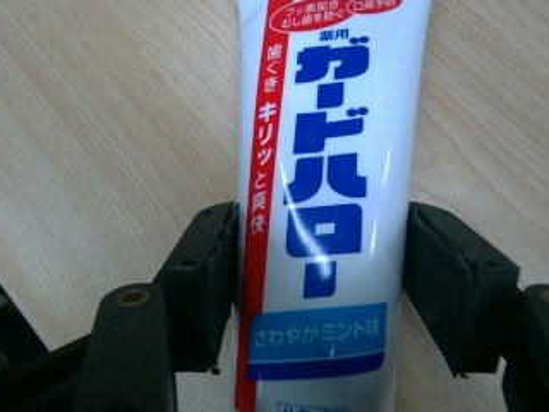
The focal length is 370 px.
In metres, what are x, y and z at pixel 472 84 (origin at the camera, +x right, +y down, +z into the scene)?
(0.063, -0.039, 0.116)

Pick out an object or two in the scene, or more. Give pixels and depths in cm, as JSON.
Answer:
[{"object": "toothpaste tube", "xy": [325, 213], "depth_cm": 8.9}]

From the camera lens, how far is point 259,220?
0.284ft

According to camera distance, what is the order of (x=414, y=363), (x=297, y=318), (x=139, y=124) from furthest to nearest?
1. (x=139, y=124)
2. (x=414, y=363)
3. (x=297, y=318)

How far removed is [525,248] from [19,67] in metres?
0.183

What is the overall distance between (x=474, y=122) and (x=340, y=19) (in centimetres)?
5.3

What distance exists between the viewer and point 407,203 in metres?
0.084

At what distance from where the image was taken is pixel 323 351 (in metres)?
0.081

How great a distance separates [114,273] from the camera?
126 mm

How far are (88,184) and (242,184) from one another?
0.071 m

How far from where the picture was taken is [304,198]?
0.091 m

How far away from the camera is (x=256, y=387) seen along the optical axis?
0.270ft

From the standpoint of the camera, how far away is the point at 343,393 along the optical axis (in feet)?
0.262

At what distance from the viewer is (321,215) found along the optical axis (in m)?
0.089

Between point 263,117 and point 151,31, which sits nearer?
point 263,117

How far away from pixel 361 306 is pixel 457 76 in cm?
8.3

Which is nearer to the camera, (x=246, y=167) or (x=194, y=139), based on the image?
(x=246, y=167)

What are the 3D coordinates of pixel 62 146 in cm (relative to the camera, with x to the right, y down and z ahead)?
(-7.4, -2.1, 13.3)
